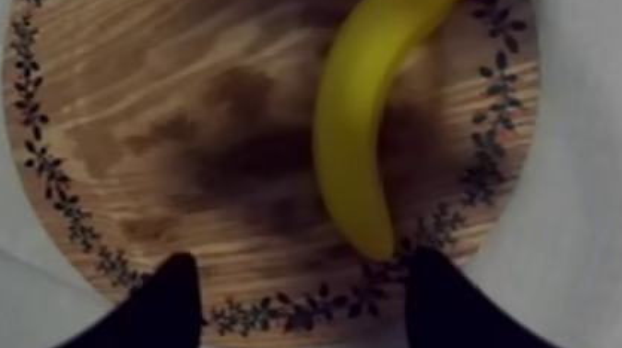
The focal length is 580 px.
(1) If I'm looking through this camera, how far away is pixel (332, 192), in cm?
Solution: About 26.5 cm
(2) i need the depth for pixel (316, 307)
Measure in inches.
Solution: About 11.7 in
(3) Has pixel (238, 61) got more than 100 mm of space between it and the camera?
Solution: Yes
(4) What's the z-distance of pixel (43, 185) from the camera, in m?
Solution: About 0.322 m
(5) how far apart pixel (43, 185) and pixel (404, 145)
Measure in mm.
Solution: About 211 mm
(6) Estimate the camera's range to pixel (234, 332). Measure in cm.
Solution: About 30.7 cm
